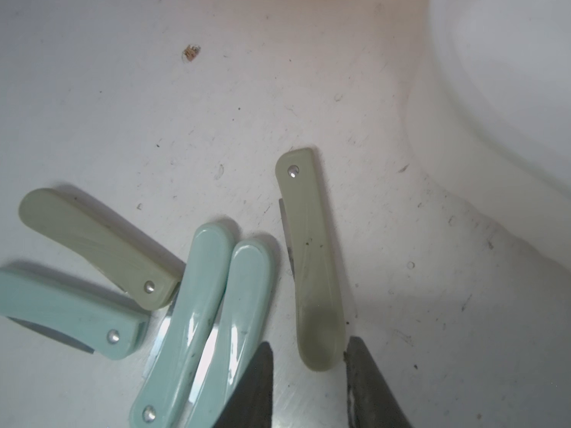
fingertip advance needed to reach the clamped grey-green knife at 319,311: 2.4 cm
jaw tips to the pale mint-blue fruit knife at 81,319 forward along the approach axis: 2.9 cm
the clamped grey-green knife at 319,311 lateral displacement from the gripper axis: 1.0 cm right
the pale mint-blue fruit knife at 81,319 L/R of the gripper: left
